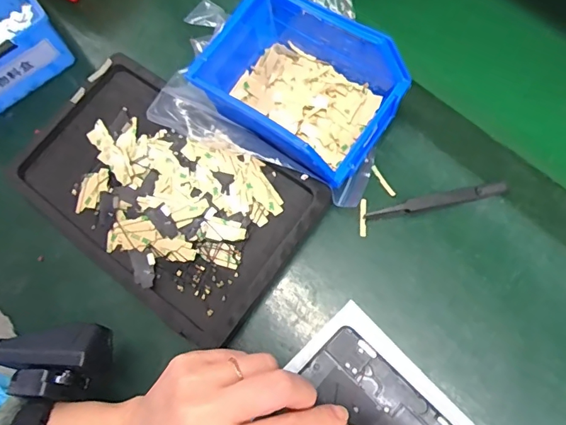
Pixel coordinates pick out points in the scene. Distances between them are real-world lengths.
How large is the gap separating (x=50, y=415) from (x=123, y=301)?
4.24 inches

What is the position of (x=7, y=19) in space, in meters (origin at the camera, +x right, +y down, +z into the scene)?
(-0.338, -0.237, 0.540)

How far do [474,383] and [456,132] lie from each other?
0.198 m

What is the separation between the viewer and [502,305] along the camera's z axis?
0.341 metres

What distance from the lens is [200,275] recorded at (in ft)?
1.161

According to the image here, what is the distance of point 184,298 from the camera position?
13.72 inches

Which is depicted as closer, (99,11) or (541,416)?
(541,416)

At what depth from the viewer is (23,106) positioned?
48.2 centimetres

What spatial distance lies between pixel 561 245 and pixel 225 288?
25.8cm

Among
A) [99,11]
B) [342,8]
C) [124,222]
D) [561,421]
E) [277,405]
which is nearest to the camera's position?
[277,405]

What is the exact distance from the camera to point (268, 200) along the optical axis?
14.51 inches

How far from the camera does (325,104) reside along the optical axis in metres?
0.379

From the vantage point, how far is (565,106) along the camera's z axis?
0.410 metres

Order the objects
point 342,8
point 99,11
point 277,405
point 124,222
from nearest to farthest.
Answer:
point 277,405 → point 124,222 → point 342,8 → point 99,11

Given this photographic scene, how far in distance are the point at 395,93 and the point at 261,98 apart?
114 millimetres

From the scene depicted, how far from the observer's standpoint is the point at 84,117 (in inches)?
16.81

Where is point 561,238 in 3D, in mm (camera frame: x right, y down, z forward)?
(212, 20, 350)

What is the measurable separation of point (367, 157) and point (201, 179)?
0.462 ft

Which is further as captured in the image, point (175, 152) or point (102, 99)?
point (102, 99)

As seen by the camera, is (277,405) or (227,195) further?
(227,195)

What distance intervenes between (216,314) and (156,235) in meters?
0.082

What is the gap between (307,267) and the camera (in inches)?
14.18

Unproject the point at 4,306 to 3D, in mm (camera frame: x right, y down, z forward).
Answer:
(-240, 81, 380)
